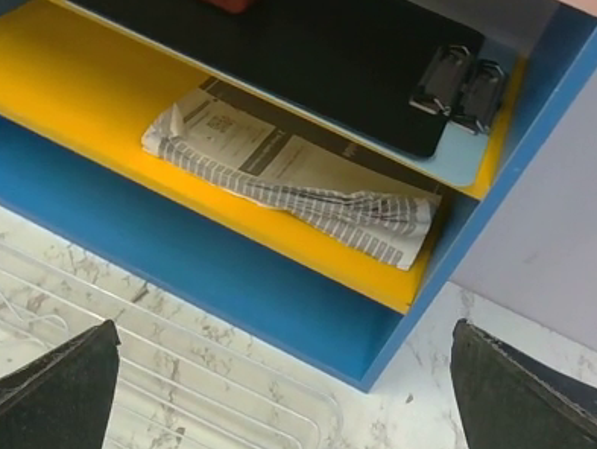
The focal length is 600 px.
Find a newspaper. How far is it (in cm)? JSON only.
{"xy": [221, 133], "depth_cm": 53.8}
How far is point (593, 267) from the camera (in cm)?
61.6
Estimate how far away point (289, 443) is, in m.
0.53
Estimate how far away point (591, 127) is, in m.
0.52
